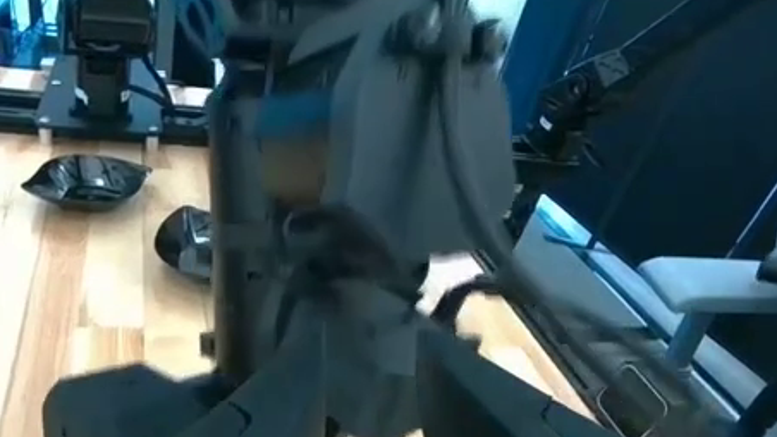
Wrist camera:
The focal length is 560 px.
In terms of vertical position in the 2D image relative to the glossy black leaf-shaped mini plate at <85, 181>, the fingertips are further down.
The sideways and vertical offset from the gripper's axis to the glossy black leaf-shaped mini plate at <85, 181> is 22 centimeters to the left and 4 centimeters down.
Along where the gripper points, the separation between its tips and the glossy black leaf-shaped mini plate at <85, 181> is 38 centimeters.
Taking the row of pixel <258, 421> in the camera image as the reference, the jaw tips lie above it.
